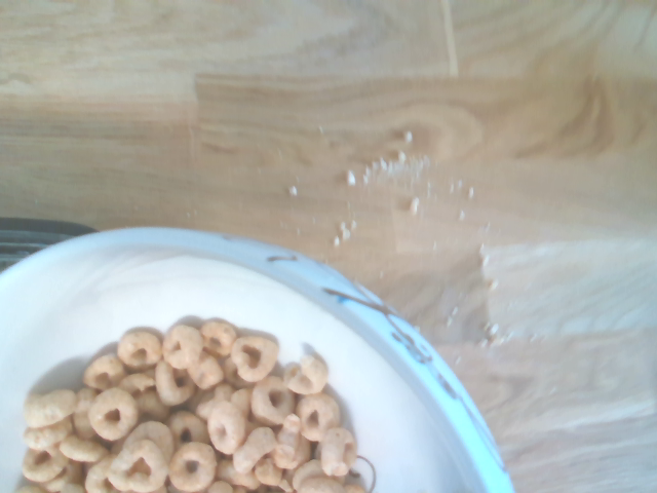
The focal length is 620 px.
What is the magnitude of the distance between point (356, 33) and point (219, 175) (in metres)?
0.12

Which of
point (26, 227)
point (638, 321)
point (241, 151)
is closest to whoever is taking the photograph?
point (26, 227)

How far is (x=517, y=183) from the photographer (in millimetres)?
363

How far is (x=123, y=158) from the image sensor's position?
31.1cm

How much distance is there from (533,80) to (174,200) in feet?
0.73

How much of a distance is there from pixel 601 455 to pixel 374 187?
0.19 metres

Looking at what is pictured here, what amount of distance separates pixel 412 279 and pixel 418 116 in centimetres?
9.4

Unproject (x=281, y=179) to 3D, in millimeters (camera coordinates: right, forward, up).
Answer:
(-26, 328, 33)

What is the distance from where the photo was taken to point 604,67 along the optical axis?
393 mm

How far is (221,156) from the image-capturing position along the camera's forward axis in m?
0.32

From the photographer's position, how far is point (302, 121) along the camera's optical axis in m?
0.34

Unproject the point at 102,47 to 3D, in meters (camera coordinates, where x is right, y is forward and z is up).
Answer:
(-0.116, 0.319, 0.098)

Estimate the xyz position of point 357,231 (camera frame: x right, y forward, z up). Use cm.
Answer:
(1.5, 33.3, 0.5)

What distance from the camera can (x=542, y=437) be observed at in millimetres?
339

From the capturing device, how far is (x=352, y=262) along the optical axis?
1.080ft

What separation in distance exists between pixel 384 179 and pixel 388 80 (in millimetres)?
59

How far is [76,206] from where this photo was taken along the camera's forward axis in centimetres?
30.0

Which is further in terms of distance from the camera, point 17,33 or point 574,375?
point 574,375

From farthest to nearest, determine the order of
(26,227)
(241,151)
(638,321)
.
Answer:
(638,321), (241,151), (26,227)

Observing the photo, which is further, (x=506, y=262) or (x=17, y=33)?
(x=506, y=262)

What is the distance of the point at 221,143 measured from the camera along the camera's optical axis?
12.78 inches
